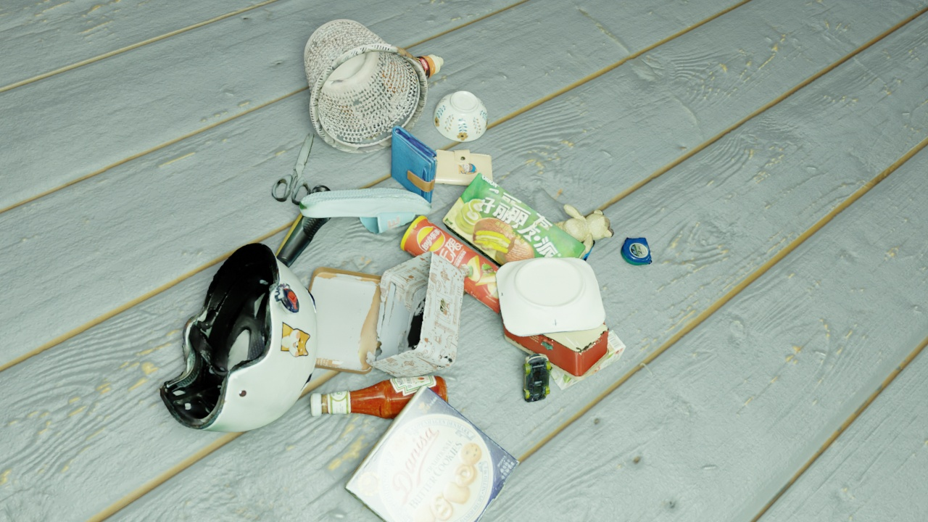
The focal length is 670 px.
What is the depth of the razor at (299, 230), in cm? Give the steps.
Edges: (328, 188), (285, 264)
Real size across the line of sight ≈ 15.4 cm
Size in pixels = √((328 − 285)² + (264 − 188)²) = 87 px
Distance = focal length × real size / size in pixels = 670 × 15.4 / 87 = 118.6 cm
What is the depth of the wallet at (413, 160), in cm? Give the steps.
Edges: (396, 126), (429, 202)
Real size across the line of sight ≈ 15.2 cm
Size in pixels = √((429 − 396)² + (202 − 126)²) = 83 px
Distance = focal length × real size / size in pixels = 670 × 15.2 / 83 = 122.7 cm
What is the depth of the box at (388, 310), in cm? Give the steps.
Edges: (309, 292), (463, 292)
Real size across the line of sight ≈ 24.8 cm
Size in pixels = 463 − 309 = 154 px
Distance = focal length × real size / size in pixels = 670 × 24.8 / 154 = 107.9 cm
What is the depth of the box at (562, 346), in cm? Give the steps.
Edges: (504, 335), (608, 331)
Real size across the line of sight ≈ 16.8 cm
Size in pixels = √((608 − 504)² + (335 − 331)²) = 104 px
Distance = focal length × real size / size in pixels = 670 × 16.8 / 104 = 108.2 cm
